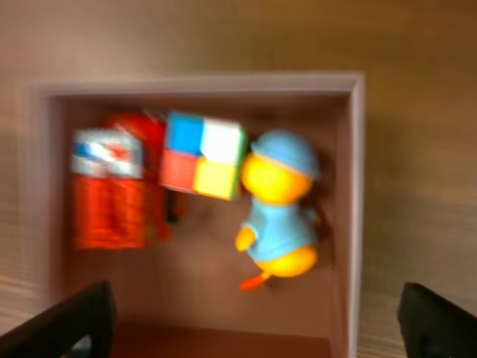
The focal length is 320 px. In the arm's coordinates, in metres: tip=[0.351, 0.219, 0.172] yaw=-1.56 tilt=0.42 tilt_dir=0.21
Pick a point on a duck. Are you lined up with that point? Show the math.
Duck: at (276, 238)
Where the gripper would land: (277, 224)
Error right in the picture ≈ 0.000 m
Error up in the picture ≈ -0.009 m
Picture right, in the arm's axes = (cos(yaw), sin(yaw)) = (cos(-1.56), sin(-1.56)) = (0.011, -1.000)
Picture up, in the arm's axes = (-sin(yaw), cos(yaw)) = (1.000, 0.011)
Move = error right × picture right + error up × picture up = 0.000 × (0.011, -1.000) + (-0.009) × (1.000, 0.011) = (-0.009, 0.000) m
Target = tip + move = (0.351, 0.219) + (-0.009, 0.000) = (0.342, 0.219) m
Length of the move = √((-0.009)² + 0.000²) = 0.009 m
Lined up (within 0.02 m)? 0.009 < 0.02, so yes
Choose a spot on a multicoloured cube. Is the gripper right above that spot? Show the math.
Multicoloured cube: at (206, 140)
Where the gripper would land: (277, 224)
Error right in the picture ≈ -0.050 m
Error up in the picture ≈ 0.060 m
Picture right, in the arm's axes = (cos(yaw), sin(yaw)) = (cos(-1.56), sin(-1.56)) = (0.011, -1.000)
Picture up, in the arm's axes = (-sin(yaw), cos(yaw)) = (1.000, 0.011)
Move = error right × picture right + error up × picture up = -0.050 × (0.011, -1.000) + 0.060 × (1.000, 0.011) = (0.059, 0.051) m
Target = tip + move = (0.351, 0.219) + (0.059, 0.051) = (0.410, 0.270) m
Length of the move = √(0.059² + 0.051²) = 0.078 m
Lined up (within 0.02 m)? 0.078 ≥ 0.02, so no
